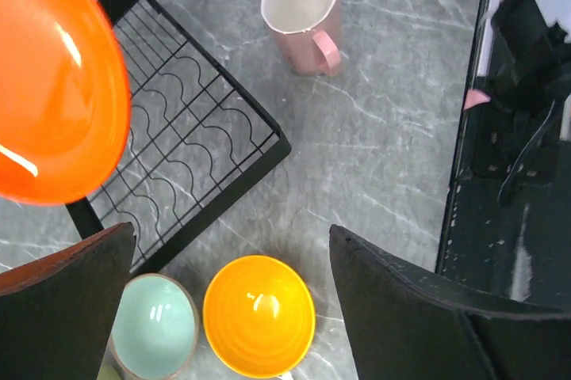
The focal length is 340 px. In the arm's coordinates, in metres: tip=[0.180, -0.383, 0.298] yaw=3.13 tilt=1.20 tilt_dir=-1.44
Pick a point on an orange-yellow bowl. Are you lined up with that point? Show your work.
Orange-yellow bowl: pixel (259, 305)
Going straight down, the gripper lands at: (318, 271)
Gap right in the picture ~ -0.067 m
Gap up in the picture ~ -0.039 m
Picture right, in the arm's axes = (cos(yaw), sin(yaw)) = (cos(3.13), sin(3.13)) = (-1.000, 0.012)
Picture up, in the arm's axes = (-sin(yaw), cos(yaw)) = (-0.012, -1.000)
Move = gap right * picture right + gap up * picture up = -0.067 * (-1.000, 0.012) + (-0.039) * (-0.012, -1.000) = (0.067, 0.038) m
New position = tip + move = (0.180, -0.383) + (0.067, 0.038) = (0.247, -0.345) m
Distance to move = sqrt(0.067**2 + 0.038**2) = 0.077 m
Lined up (within 0.02 m)? 0.077 >= 0.02, so no
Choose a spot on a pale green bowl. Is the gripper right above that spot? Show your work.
Pale green bowl: pixel (154, 332)
Going straight down, the gripper lands at: (318, 271)
Gap right in the picture ~ -0.201 m
Gap up in the picture ~ -0.074 m
Picture right, in the arm's axes = (cos(yaw), sin(yaw)) = (cos(3.13), sin(3.13)) = (-1.000, 0.012)
Picture up, in the arm's axes = (-sin(yaw), cos(yaw)) = (-0.012, -1.000)
Move = gap right * picture right + gap up * picture up = -0.201 * (-1.000, 0.012) + (-0.074) * (-0.012, -1.000) = (0.202, 0.072) m
New position = tip + move = (0.180, -0.383) + (0.202, 0.072) = (0.382, -0.311) m
Distance to move = sqrt(0.202**2 + 0.072**2) = 0.214 m
Lined up (within 0.02 m)? 0.214 >= 0.02, so no
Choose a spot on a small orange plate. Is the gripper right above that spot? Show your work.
Small orange plate: pixel (18, 93)
Going straight down, the gripper lands at: (318, 271)
Gap right in the picture ~ -0.135 m
Gap up in the picture ~ 0.089 m
Picture right, in the arm's axes = (cos(yaw), sin(yaw)) = (cos(3.13), sin(3.13)) = (-1.000, 0.012)
Picture up, in the arm's axes = (-sin(yaw), cos(yaw)) = (-0.012, -1.000)
Move = gap right * picture right + gap up * picture up = -0.135 * (-1.000, 0.012) + 0.089 * (-0.012, -1.000) = (0.134, -0.091) m
New position = tip + move = (0.180, -0.383) + (0.134, -0.091) = (0.314, -0.474) m
Distance to move = sqrt(0.134**2 + (-0.091)**2) = 0.162 m
Lined up (within 0.02 m)? 0.162 >= 0.02, so no
